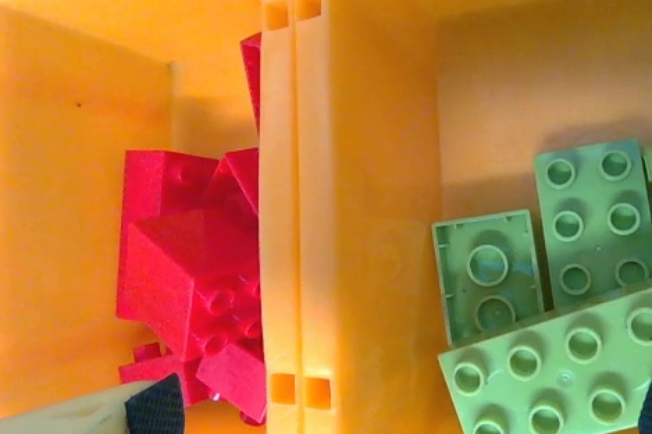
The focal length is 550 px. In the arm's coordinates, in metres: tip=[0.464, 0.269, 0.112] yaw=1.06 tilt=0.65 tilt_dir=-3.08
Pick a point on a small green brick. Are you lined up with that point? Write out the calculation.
Small green brick: pixel (555, 380)
Where the gripper would land, going straight down: (492, 348)
Gap right in the image ≈ 0.016 m
Gap up in the image ≈ -0.008 m
Image right, in the arm's axes = (cos(yaw), sin(yaw)) = (cos(1.06), sin(1.06)) = (0.489, 0.872)
Image up, in the arm's axes = (-sin(yaw), cos(yaw)) = (-0.872, 0.489)
Move = gap right × image right + gap up × image up = 0.016 × (0.489, 0.872) + (-0.008) × (-0.872, 0.489) = (0.015, 0.010) m
New position = tip + move = (0.464, 0.269) + (0.015, 0.010) = (0.479, 0.279) m
Distance to move = √(0.015² + 0.010²) = 0.018 m
Lined up (within 0.02 m)? 0.018 < 0.02, so yes
